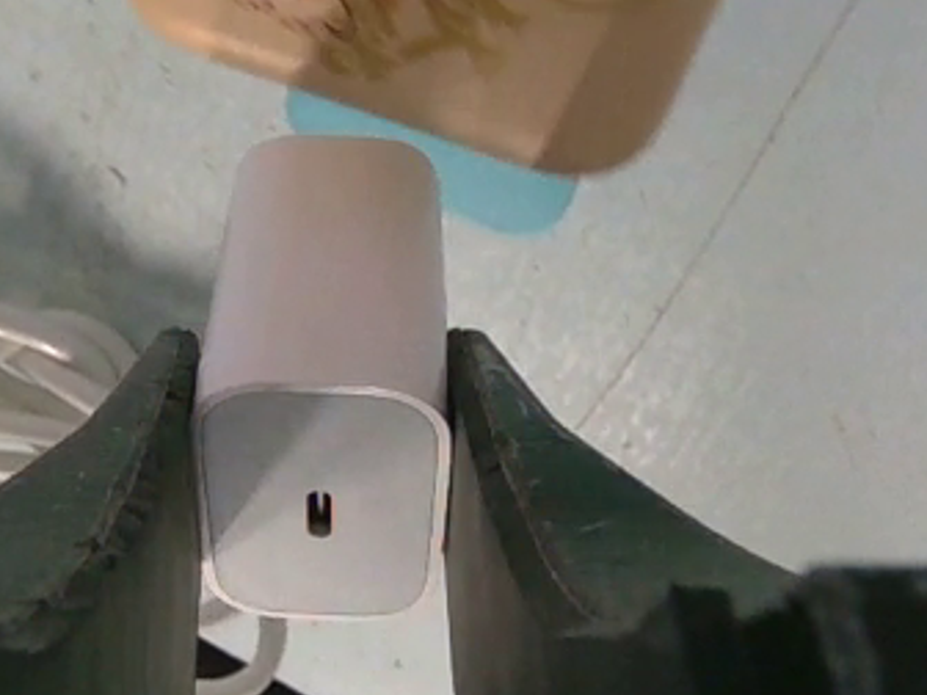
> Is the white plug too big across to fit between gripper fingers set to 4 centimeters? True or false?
false
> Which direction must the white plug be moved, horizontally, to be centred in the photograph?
right
